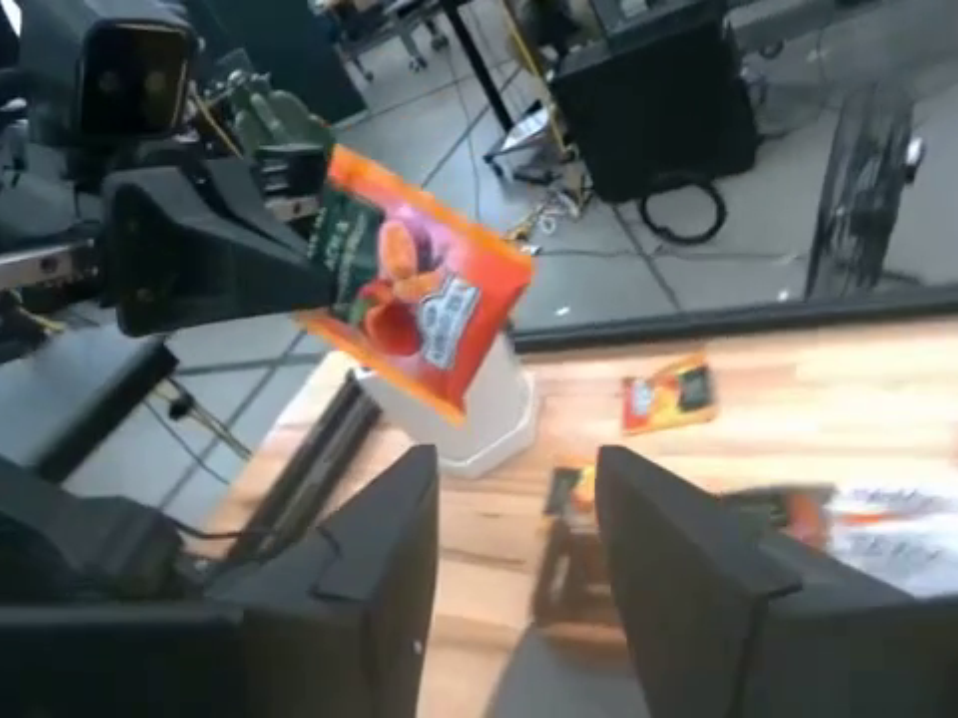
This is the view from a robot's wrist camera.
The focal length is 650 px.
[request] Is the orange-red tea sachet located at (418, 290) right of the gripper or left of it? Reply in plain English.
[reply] Relative to my fingers, the orange-red tea sachet located at (418, 290) is on my left.
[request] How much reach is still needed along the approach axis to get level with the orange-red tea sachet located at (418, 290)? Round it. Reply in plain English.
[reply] Projected onto the approach axis, the distance from the fingertips to the orange-red tea sachet located at (418, 290) comes to 10 centimetres.
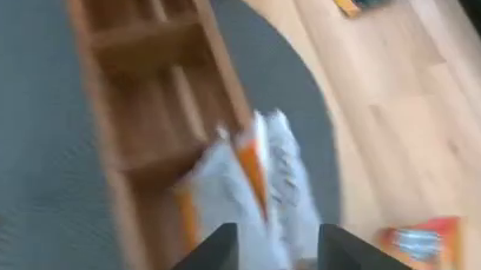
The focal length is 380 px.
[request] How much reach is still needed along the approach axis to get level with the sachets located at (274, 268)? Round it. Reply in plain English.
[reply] Projected onto the approach axis, the distance from the fingertips to the sachets located at (274, 268) comes to 3 centimetres.
